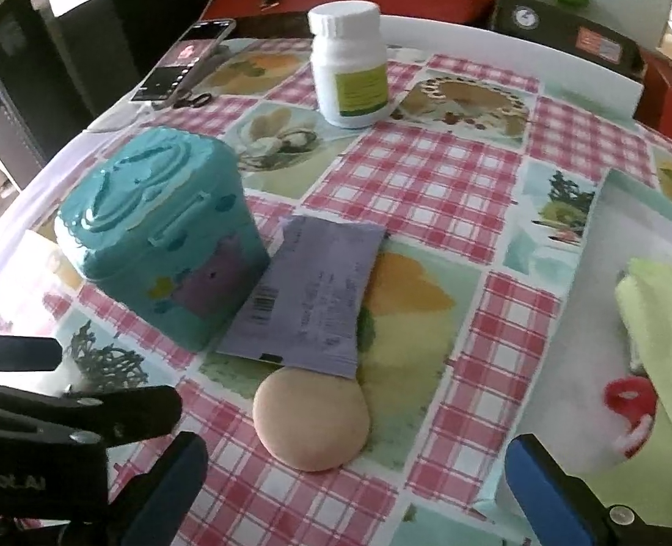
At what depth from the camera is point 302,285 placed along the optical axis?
0.177m

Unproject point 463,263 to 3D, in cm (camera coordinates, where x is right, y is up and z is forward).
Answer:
(7.0, 0.6, 20.1)

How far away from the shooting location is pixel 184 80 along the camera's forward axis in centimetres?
38.8

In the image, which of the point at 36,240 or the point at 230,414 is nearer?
the point at 230,414

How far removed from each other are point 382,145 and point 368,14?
10.5cm

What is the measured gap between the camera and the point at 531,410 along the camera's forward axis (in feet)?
0.473

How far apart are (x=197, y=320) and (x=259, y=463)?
7.4cm

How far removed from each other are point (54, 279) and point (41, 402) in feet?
0.721

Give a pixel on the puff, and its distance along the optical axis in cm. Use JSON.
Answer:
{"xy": [311, 422], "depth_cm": 14.5}

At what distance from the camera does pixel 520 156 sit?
0.258 metres

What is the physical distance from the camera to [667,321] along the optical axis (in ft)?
0.424

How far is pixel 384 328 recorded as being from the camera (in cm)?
18.2

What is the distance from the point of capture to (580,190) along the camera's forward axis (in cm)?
23.3

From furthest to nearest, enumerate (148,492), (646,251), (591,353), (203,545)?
(646,251) → (591,353) → (203,545) → (148,492)

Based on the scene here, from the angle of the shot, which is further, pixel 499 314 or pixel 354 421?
pixel 499 314

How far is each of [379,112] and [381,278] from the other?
16.4cm

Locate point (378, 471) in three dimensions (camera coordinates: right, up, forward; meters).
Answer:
(0.018, -0.084, 0.142)

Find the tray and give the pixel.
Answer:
(579, 287)

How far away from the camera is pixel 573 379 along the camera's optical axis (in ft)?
0.490
